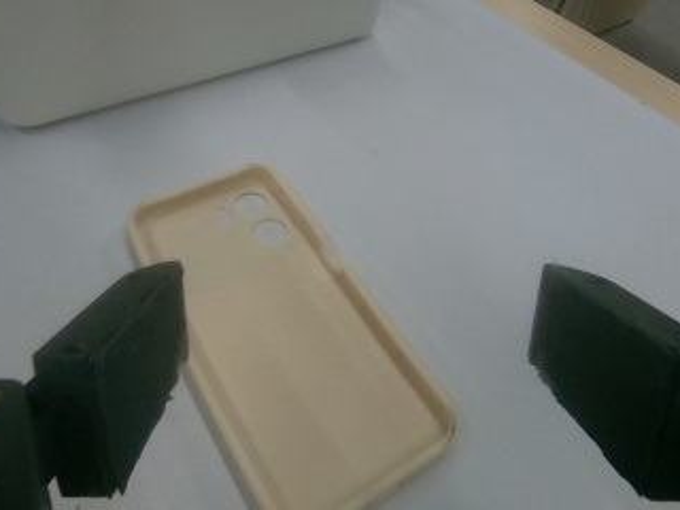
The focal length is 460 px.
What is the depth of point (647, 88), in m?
0.380
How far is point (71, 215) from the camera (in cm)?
23.1
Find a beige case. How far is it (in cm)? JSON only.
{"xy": [326, 406], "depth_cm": 18.5}
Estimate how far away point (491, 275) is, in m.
0.230
